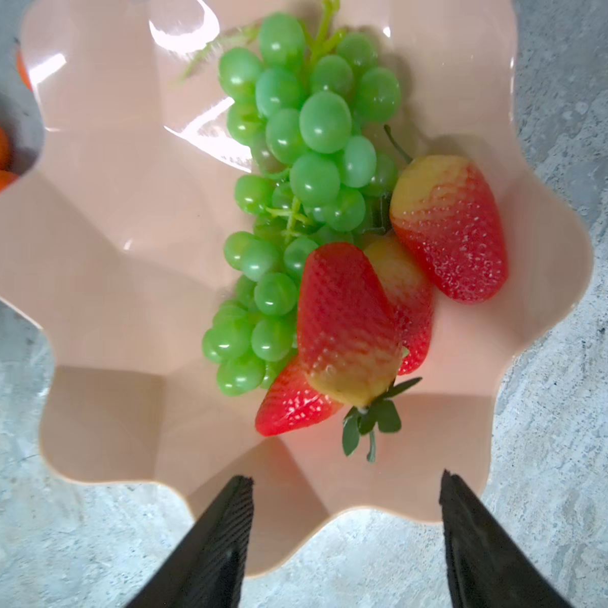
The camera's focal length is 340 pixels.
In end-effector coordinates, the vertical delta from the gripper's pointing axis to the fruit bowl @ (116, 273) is 18 mm up.
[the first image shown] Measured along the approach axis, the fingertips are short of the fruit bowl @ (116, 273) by 108 mm.
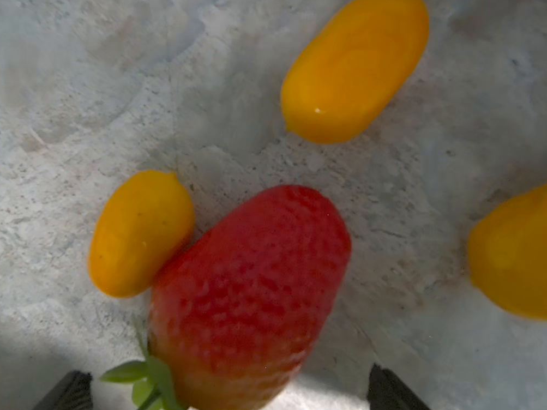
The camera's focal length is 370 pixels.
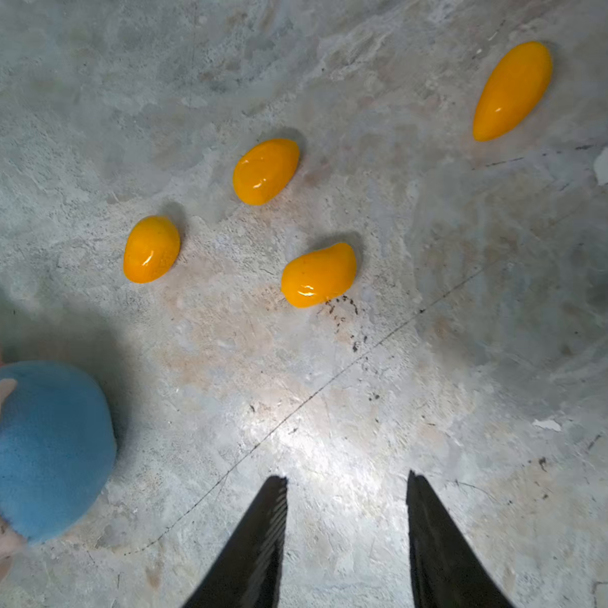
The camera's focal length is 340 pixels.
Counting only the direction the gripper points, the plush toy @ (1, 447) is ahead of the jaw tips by 45 mm.
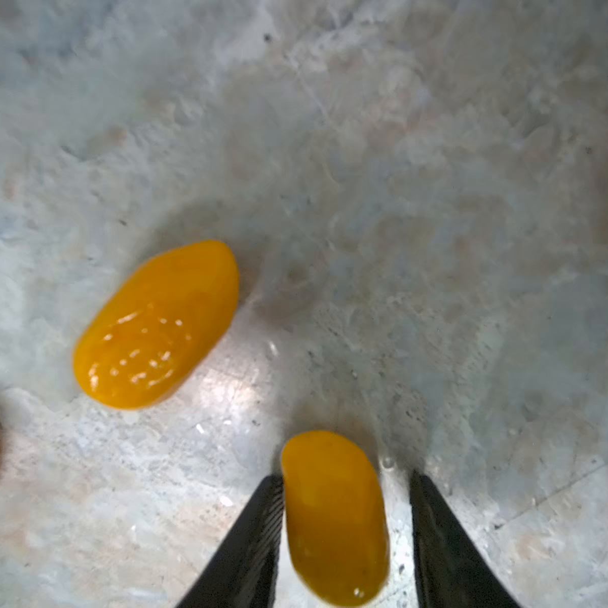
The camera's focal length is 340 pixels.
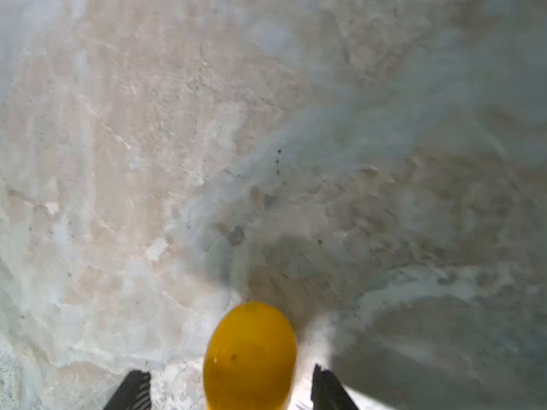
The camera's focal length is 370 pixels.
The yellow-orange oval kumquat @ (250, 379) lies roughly 10 mm from the fingertips.
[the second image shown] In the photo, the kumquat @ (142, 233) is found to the left of the gripper.
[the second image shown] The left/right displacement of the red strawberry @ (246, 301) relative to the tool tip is 5 mm right.
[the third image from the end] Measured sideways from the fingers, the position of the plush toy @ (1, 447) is 151 mm left.
